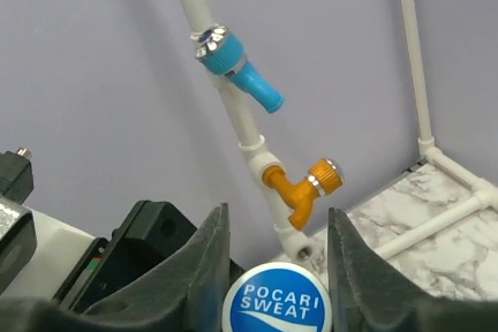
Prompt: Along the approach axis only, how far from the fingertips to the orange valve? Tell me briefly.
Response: Around 0.229 metres to go.

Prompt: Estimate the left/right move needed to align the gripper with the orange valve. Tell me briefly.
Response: Estimate: 0.030 metres right.

